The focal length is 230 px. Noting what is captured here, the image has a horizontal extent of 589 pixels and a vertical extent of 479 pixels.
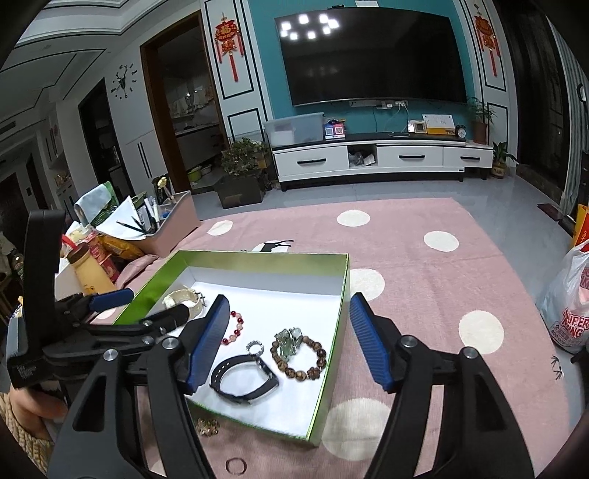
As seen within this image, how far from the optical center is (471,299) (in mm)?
232

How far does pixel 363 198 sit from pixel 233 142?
1.361 meters

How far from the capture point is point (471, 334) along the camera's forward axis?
0.627 ft

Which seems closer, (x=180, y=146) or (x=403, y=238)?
(x=403, y=238)

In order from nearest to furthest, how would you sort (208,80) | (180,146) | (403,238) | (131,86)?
(403,238)
(131,86)
(180,146)
(208,80)

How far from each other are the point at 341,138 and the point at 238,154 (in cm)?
90.1

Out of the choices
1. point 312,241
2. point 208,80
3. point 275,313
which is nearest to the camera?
point 275,313

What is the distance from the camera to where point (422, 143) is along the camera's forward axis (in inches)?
58.19

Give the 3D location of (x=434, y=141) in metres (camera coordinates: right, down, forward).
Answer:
(1.149, -0.787, 1.440)

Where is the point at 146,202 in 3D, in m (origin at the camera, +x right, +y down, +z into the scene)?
(-0.366, -0.094, 0.483)

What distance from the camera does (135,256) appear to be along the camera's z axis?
47.2 cm

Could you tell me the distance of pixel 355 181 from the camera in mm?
1826

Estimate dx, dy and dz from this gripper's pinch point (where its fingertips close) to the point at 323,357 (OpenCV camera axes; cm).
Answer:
(3.3, 9.0, 8.9)

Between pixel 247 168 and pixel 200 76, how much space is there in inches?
109.77

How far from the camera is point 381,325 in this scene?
88mm

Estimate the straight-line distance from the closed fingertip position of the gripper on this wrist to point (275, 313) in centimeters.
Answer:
18.0

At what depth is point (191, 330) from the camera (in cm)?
8.6

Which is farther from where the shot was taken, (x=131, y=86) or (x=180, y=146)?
(x=180, y=146)

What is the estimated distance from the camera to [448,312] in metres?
0.230

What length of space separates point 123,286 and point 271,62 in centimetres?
206.4

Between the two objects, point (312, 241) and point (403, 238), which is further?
point (312, 241)

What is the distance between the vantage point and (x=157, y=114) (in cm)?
199.5

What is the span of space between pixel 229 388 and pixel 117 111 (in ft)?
11.044

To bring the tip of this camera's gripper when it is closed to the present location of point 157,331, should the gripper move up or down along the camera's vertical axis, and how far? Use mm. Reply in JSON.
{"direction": "down", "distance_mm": 26}

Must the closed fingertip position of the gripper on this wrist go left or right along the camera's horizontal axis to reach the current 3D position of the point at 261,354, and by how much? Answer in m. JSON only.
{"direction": "left", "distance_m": 0.037}

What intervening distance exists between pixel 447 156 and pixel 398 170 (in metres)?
0.477

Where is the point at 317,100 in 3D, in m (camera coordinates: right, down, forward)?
(0.221, -1.204, 1.696)
